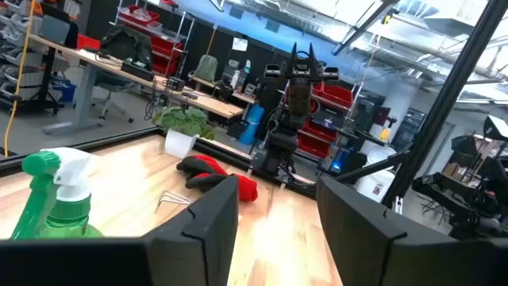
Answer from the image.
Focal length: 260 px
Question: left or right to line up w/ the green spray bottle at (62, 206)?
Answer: left

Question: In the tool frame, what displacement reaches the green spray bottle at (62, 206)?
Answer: 15.8 cm left, 5.4 cm down, 6.9 cm forward

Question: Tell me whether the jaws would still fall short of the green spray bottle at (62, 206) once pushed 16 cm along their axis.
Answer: nope

